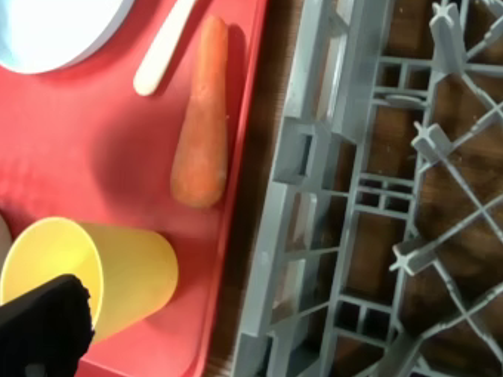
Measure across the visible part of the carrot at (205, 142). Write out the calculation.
True size ≈ 12.1 cm
Endpoints: (193, 205), (227, 33)
Apparent size = √((227 - 193)² + (205 - 33)²) = 175 px
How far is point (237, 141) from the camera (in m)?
0.314
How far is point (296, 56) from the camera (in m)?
0.215
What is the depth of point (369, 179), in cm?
28.3
